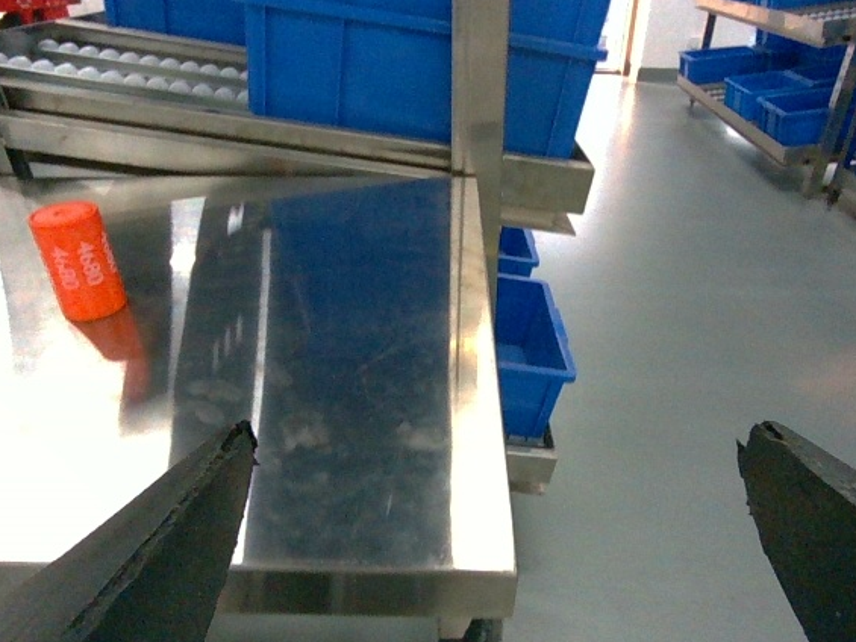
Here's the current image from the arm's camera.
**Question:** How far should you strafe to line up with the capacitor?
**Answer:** left: 28.5 cm

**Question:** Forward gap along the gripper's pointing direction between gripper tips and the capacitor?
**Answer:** about 32.2 cm

